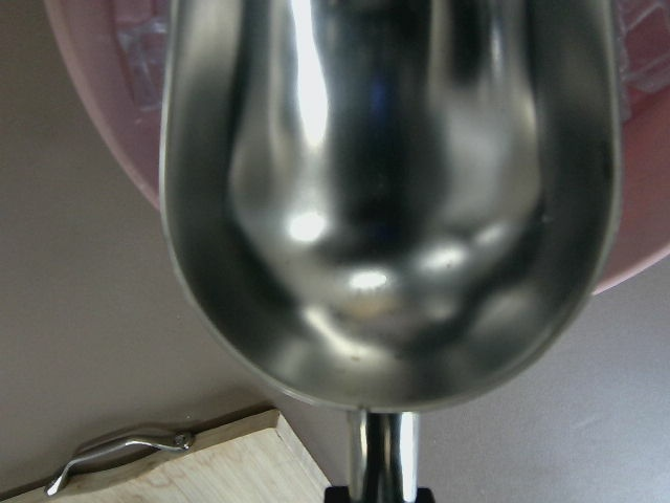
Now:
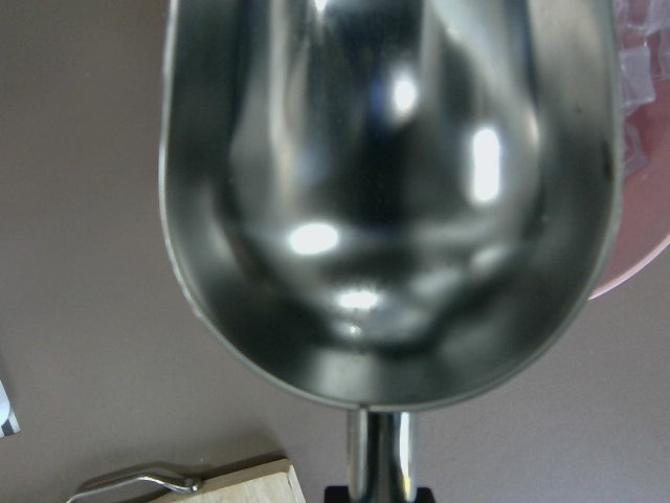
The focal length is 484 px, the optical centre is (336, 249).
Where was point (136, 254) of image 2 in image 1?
[52, 227]
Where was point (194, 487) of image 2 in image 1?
[185, 446]
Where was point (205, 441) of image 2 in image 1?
[188, 401]
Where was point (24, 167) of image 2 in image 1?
out of view
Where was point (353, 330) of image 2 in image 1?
moved
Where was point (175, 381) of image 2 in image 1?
[140, 352]
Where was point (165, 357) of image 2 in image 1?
[122, 330]
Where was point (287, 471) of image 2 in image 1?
[275, 425]
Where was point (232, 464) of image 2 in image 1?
[221, 418]
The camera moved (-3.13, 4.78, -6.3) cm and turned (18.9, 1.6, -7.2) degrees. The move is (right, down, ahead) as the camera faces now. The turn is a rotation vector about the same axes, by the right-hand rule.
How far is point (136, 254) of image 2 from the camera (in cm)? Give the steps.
Same point in image 1: (52, 227)
Lens distortion: small
Corrected for the turn = (52, 227) rotated by (-18.9, -1.6, 7.2) degrees = (20, 352)
Disparity in x = 20 - 136 = -116 px
Pixels from centre = 20 - 336 = -316 px
Depth = (focal length * move right - pixels from centre * move ahead) / disparity = (484 * (-3.13) - (-316) * (-6.3)) / (-116) = (-1514.92 - 1990.8) / (-116) = -3505.72 / (-116) = 30.2 cm
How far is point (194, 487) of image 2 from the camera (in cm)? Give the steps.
Same point in image 1: (185, 446)
Lens distortion: small
Corrected for the turn = (185, 446) rotated by (-18.9, -1.6, 7.2) degrees = (94, 645)
Disparity in y = 645 - 487 = 158 px
Pixels from centre = 645 - 249 = 396 px
Depth = (focal length * move down - pixels from centre * move ahead) / disparity = (484 * 4.78 - 396 * (-6.3)) / 158 = (2313.52 - (-2494.8)) / 158 = 4808.32 / 158 = 30.4 cm
